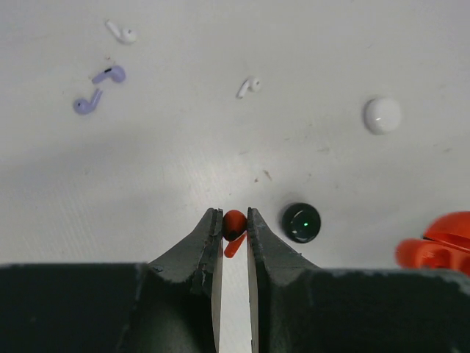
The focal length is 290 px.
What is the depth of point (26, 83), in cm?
27.9
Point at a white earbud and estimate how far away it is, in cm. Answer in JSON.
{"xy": [250, 87], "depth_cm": 34.2}
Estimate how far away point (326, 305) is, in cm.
3.1
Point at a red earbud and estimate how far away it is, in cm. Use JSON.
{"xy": [233, 223], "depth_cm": 13.3}
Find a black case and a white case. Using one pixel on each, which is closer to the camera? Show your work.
Black case: at (301, 223), depth ≈ 34.0 cm
White case: at (382, 115), depth ≈ 37.5 cm
Depths: 34.0 < 37.5
Answer: black case
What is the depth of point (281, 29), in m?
0.35
